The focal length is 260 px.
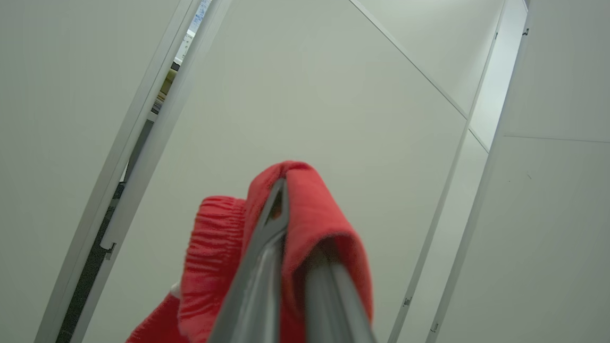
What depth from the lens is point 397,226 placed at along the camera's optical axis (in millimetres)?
964

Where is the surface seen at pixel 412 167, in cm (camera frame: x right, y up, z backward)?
(39.0, 1.3, -95.4)

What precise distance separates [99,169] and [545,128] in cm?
121.8

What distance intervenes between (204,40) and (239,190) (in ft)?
1.031

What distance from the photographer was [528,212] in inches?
34.23

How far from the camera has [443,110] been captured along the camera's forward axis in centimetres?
100.4

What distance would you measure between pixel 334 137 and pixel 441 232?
692mm

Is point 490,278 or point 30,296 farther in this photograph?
point 490,278

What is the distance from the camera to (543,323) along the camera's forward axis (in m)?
0.749

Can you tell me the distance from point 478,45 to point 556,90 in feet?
1.109

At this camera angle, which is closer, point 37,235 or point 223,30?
point 37,235

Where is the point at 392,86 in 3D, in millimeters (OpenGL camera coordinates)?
(271, 264, -814)

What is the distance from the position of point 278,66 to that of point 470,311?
3.406 feet

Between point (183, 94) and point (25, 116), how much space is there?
0.788 ft

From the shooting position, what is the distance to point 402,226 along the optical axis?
3.230 ft

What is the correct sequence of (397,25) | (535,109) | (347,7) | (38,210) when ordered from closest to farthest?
1. (38,210)
2. (347,7)
3. (397,25)
4. (535,109)

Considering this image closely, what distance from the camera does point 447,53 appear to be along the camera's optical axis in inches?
36.68

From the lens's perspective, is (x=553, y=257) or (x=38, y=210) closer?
(x=38, y=210)

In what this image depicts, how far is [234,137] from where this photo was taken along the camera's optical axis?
1.833 feet

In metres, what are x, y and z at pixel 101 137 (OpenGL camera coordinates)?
(-0.350, 0.059, -0.426)

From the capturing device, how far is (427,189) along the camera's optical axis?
1.040 metres

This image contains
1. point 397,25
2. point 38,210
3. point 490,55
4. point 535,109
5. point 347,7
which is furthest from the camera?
point 490,55

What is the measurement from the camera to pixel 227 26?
0.512 meters
